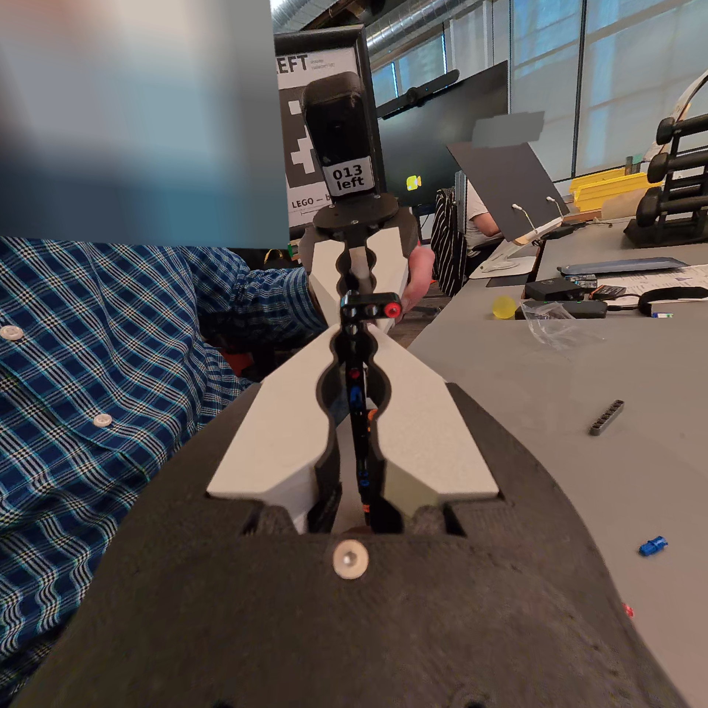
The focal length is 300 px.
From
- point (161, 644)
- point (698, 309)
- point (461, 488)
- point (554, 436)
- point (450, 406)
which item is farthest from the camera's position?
point (698, 309)

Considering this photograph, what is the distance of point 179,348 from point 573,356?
46.9cm

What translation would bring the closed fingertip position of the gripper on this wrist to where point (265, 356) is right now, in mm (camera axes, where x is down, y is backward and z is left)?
(19, -450, 180)

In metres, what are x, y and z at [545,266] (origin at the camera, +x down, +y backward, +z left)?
(-0.249, -0.850, -0.548)

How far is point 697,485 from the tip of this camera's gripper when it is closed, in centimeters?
27.4

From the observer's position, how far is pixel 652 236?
811mm

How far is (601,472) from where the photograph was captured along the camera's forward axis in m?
0.236

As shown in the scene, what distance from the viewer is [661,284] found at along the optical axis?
57.0cm

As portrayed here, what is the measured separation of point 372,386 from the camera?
10.7 centimetres

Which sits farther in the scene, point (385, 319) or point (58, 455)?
point (58, 455)

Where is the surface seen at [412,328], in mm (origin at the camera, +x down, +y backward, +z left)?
(-213, -2507, -496)

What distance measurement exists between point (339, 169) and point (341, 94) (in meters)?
0.051

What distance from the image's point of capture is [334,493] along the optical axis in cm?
27.0

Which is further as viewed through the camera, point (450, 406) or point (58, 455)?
point (58, 455)

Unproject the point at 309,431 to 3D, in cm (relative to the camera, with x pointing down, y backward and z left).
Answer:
(2.0, -7.8, 1.1)

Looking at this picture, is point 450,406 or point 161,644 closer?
point 161,644

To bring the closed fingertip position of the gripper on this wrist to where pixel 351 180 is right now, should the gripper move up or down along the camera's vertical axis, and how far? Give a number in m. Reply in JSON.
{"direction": "up", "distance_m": 0.131}

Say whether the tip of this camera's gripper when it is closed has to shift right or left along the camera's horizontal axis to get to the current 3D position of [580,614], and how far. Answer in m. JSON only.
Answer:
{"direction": "right", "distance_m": 0.033}

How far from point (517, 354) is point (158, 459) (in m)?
0.440

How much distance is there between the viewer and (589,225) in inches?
48.46

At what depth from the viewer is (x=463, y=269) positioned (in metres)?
2.005

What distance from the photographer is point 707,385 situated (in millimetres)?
292

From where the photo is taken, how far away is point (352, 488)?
276mm

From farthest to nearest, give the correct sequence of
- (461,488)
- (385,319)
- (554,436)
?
1. (554,436)
2. (385,319)
3. (461,488)

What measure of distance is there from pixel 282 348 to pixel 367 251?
0.291m

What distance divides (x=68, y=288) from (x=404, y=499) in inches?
11.20

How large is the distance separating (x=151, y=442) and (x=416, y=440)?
9.22 inches
